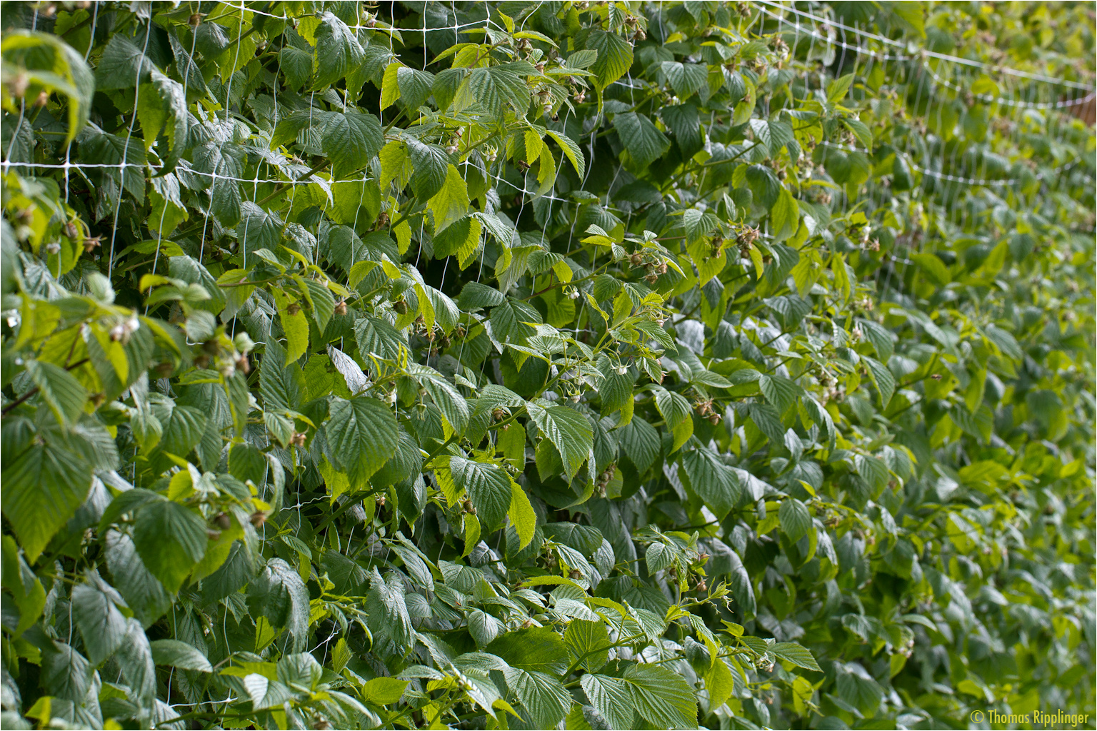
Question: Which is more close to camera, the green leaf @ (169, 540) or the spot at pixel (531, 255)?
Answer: The green leaf @ (169, 540)

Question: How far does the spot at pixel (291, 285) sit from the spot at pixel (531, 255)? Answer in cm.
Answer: About 37 cm

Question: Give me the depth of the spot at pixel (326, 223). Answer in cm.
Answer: About 134 cm

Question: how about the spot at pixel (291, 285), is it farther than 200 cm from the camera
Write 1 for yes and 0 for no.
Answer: 0

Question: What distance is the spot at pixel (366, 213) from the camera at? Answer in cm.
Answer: About 136 cm

